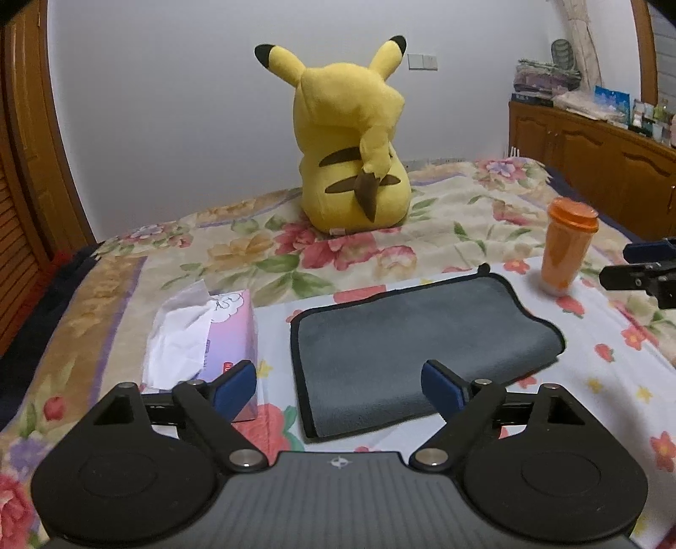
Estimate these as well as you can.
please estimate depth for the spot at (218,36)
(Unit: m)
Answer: Approximately 1.012 m.
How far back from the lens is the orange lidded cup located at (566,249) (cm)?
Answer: Estimated at 34.7 cm.
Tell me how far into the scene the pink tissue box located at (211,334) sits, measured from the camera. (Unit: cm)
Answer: Around 30.4 cm.
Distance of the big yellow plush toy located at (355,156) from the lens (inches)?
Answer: 22.0 in or so.
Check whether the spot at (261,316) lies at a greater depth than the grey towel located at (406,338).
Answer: Yes.
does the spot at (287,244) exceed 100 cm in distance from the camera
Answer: No.
